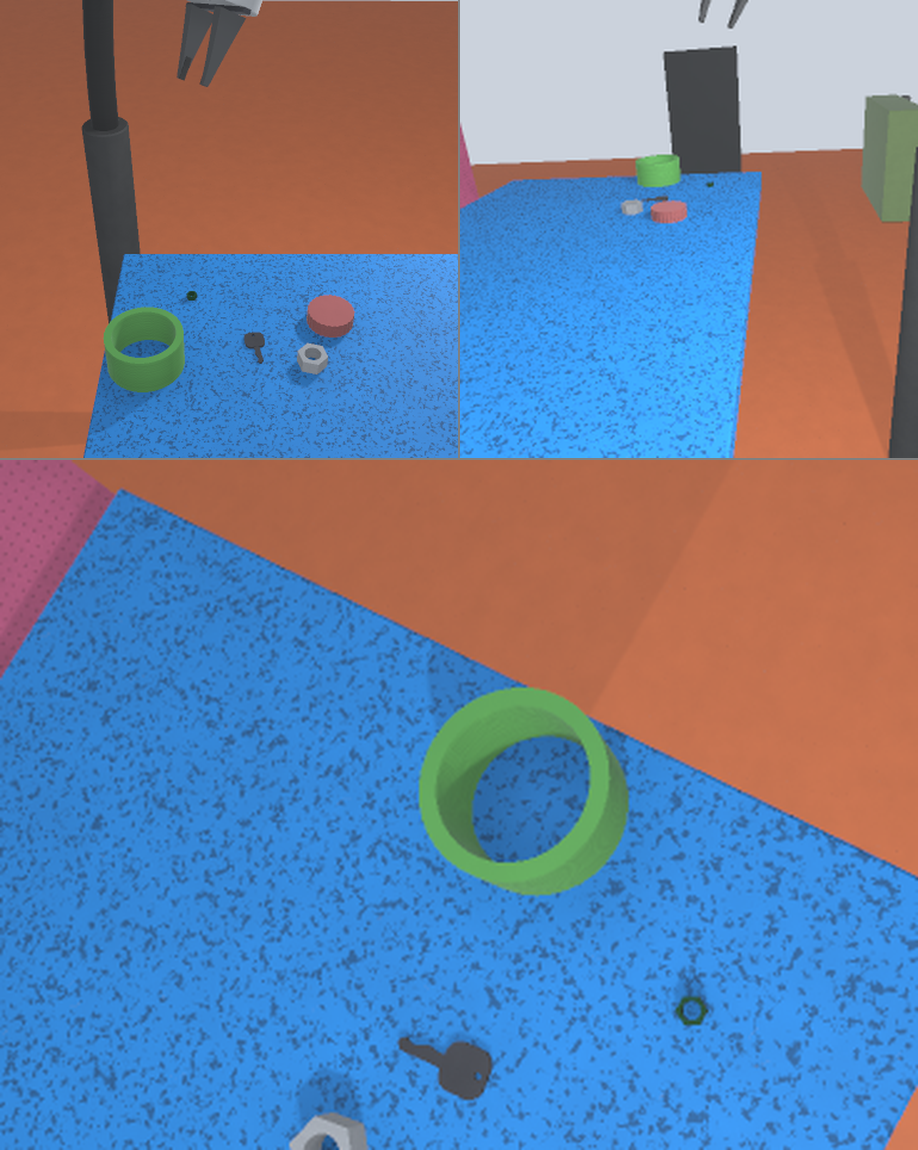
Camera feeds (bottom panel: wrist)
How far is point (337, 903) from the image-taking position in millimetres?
462

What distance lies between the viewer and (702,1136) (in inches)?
14.32

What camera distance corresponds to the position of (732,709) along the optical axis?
1.30 meters

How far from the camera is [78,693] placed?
22.31 inches

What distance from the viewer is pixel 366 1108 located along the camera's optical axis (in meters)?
0.43

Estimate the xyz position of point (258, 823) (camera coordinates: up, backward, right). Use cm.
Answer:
(-1.1, -49.3, -11.2)

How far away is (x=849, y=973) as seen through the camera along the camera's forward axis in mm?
355

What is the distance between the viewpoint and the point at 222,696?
1.720 feet

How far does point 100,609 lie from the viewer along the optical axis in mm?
577

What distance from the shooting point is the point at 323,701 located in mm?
497

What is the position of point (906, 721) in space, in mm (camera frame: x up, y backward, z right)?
(129, -1192, 686)

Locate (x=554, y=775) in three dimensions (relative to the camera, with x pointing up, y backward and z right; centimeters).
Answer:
(1.5, -43.2, 5.1)
